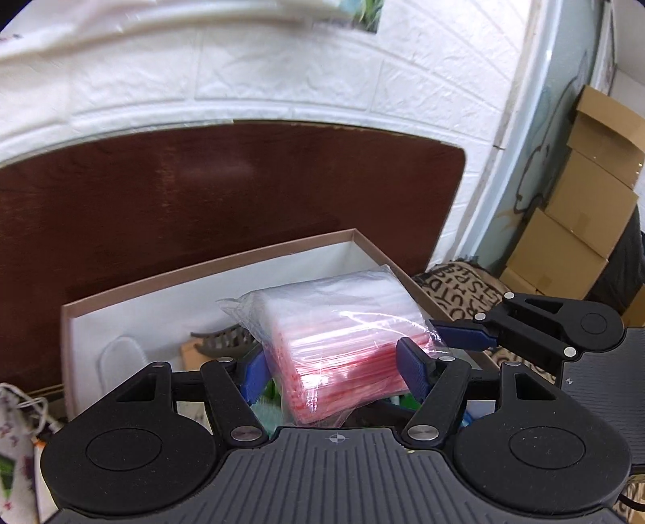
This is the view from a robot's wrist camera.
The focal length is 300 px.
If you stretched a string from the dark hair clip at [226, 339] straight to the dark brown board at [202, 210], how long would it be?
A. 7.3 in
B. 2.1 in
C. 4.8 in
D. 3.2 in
C
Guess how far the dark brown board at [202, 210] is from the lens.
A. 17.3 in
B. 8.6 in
B
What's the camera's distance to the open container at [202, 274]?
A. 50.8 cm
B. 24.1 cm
B
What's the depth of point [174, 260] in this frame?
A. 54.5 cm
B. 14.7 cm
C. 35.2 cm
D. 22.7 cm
D
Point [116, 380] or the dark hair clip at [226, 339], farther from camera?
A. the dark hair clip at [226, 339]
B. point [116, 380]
A
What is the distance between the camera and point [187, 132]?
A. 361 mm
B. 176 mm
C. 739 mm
B
